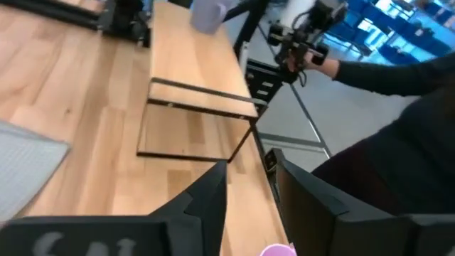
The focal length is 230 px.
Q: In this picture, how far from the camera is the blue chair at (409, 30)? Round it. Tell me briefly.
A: Somewhere near 4.02 m.
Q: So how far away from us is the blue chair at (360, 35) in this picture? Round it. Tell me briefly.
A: Roughly 4.28 m from the viewpoint.
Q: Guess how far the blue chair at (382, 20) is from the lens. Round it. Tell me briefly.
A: 4.08 m.
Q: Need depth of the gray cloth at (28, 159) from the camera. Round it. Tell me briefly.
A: It's 0.35 m away.
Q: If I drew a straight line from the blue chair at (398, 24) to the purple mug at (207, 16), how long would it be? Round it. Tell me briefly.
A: Around 4.89 m.
